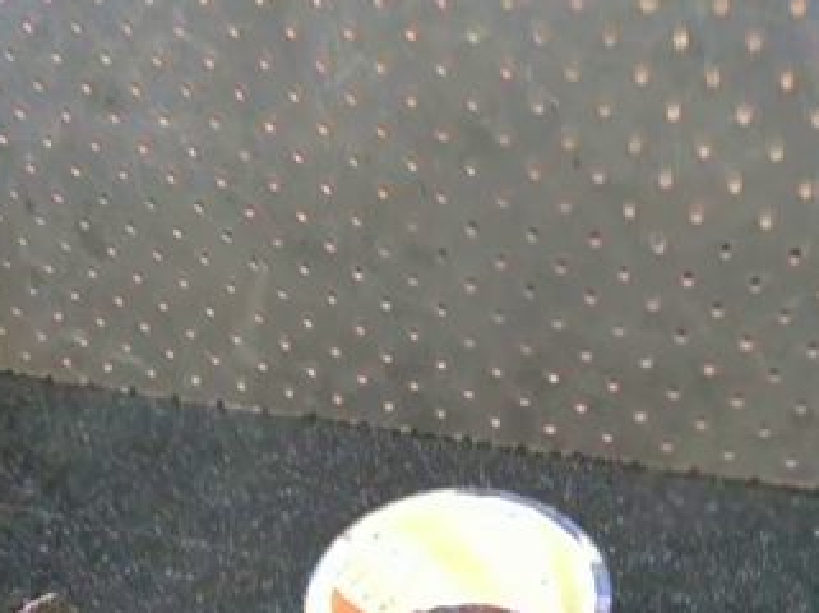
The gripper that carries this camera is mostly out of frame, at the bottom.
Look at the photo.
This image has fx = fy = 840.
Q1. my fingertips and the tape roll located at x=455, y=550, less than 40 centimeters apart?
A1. Yes

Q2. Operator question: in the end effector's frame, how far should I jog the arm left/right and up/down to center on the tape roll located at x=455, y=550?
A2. Left by 0.3 centimeters / down by 12.4 centimeters

